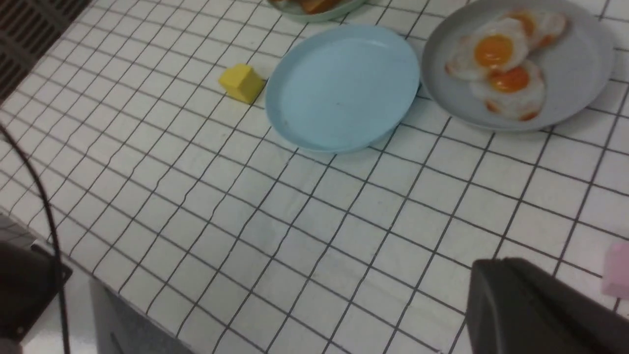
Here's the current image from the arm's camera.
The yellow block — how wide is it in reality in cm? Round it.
5 cm.
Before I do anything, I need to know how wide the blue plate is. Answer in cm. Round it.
18 cm.
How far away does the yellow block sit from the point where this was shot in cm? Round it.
55 cm.
